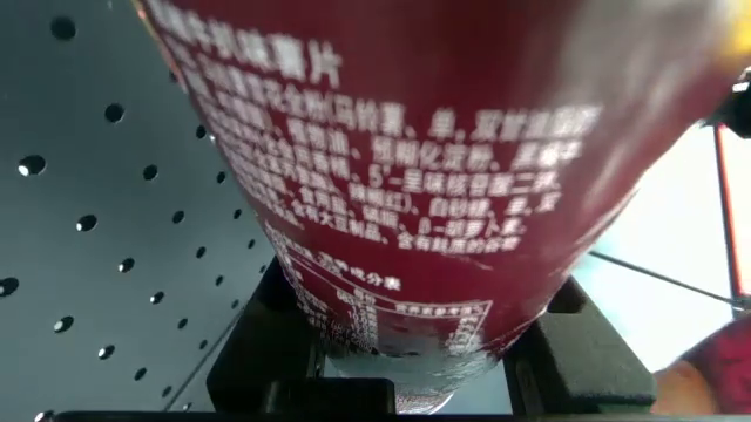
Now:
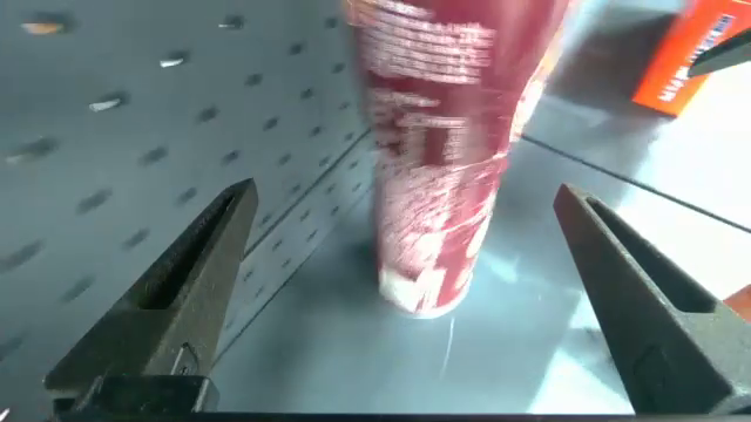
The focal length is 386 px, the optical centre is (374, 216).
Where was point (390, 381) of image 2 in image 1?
out of view
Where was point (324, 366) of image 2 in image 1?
out of view
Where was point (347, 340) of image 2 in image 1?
out of view
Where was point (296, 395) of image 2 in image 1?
out of view
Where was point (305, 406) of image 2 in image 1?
out of view
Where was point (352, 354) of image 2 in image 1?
out of view
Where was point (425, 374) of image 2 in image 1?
out of view
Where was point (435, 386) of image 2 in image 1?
out of view
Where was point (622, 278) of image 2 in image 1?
on the gripper
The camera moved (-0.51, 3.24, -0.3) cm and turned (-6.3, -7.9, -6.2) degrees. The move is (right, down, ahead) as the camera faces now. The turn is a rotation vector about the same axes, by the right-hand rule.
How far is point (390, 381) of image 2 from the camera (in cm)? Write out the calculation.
In image 1: out of view, so can't triangulate
Estimated depth: about 21.1 cm
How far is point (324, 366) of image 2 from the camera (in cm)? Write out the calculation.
In image 1: out of view, so can't triangulate
Estimated depth: about 21.7 cm
